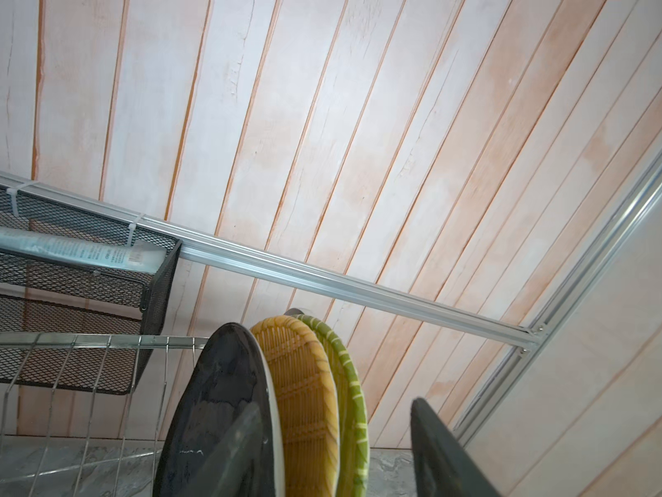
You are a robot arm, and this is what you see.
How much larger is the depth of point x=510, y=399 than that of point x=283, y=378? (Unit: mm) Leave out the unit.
445
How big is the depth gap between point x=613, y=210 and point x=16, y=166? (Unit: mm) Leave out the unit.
225
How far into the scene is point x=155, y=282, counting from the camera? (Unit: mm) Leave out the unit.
266
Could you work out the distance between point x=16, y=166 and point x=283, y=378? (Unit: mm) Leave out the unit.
392
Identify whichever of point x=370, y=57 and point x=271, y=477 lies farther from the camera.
point x=370, y=57
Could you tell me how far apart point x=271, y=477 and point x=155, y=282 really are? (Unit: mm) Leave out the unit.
229
